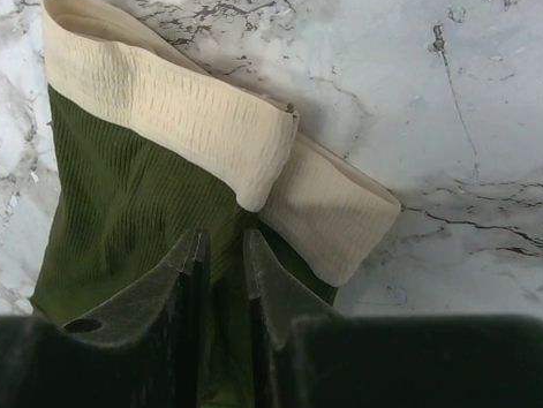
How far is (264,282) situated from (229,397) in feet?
0.52

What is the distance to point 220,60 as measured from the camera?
0.520 feet

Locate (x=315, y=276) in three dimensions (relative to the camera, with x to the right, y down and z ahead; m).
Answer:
(0.016, 0.026, 0.167)

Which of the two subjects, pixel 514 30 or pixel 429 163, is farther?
pixel 429 163

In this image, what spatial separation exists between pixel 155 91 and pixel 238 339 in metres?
0.11

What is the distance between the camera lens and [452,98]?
0.410 feet

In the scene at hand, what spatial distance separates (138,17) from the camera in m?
0.17

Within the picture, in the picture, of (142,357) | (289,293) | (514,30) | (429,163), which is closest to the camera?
(142,357)

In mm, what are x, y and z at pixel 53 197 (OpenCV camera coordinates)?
(-128, -4, 257)

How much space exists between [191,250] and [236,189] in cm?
4.4

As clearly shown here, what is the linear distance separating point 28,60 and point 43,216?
99 millimetres

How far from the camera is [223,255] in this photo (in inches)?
6.73

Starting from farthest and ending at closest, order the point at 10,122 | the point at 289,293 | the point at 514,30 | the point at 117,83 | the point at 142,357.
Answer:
1. the point at 10,122
2. the point at 117,83
3. the point at 514,30
4. the point at 289,293
5. the point at 142,357

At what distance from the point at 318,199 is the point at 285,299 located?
70 millimetres

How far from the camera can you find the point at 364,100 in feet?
0.45

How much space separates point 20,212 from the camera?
28.8 centimetres

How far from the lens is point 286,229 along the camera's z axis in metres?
0.16

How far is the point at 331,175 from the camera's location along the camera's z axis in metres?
0.15

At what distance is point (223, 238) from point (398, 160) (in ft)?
0.23

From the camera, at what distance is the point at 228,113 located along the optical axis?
0.15 meters

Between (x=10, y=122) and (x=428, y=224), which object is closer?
(x=428, y=224)

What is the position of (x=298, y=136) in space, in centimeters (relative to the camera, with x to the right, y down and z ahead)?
(0.9, -2.3, 15.2)

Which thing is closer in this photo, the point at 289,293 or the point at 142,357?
the point at 142,357
